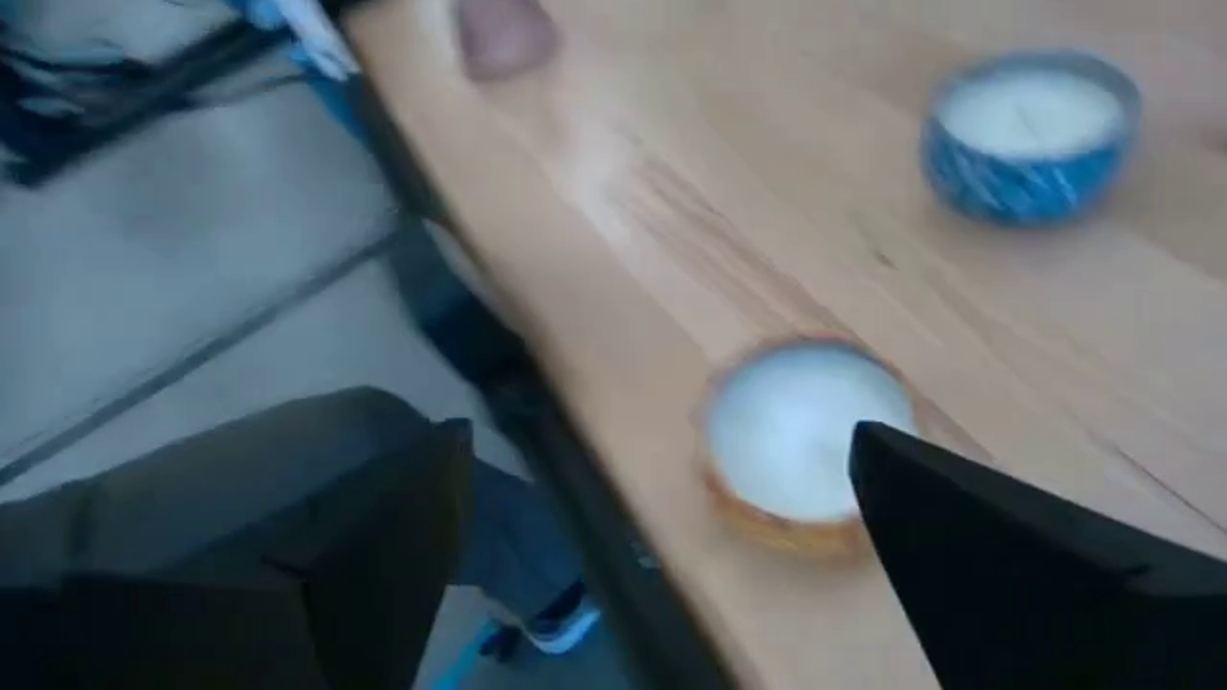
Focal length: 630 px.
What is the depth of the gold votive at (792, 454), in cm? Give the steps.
Real size: about 6.2 cm
Edges: (756, 539), (842, 340)
Size in the image = sqrt((842 - 756)^2 + (539 - 340)^2) = 217 px
Distance from the camera = focal length * real size / size in the image = 630 * 6.2 / 217 = 18.0 cm
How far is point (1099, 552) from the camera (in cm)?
6.3
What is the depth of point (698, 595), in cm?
18.8
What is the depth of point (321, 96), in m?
0.468
